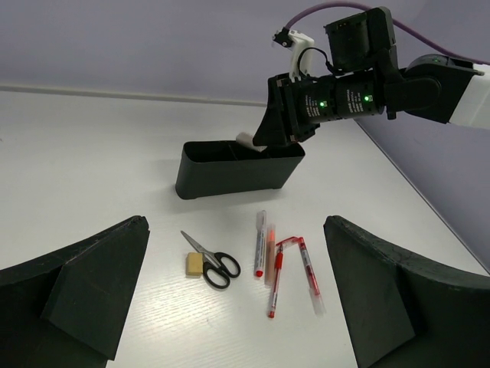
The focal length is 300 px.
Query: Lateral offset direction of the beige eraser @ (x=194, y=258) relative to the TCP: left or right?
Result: Going by the photo, left.
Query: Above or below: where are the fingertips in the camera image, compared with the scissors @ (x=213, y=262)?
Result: In the camera image, the fingertips are above the scissors @ (x=213, y=262).
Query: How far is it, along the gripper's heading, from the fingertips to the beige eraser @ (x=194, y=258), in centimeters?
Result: I'd say 12.0 centimeters.
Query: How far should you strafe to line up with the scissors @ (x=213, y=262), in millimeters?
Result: That's 46 millimeters left.
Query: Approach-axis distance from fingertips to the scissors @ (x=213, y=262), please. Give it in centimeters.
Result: Approx. 12.2 centimeters.
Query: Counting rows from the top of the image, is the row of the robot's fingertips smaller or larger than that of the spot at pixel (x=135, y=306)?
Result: The row number is smaller for the robot's fingertips.
